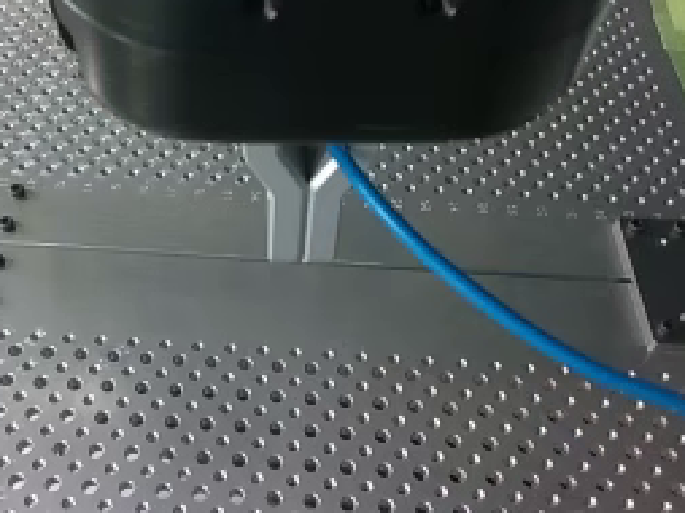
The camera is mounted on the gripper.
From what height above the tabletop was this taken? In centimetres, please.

44

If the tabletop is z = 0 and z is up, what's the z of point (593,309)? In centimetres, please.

0

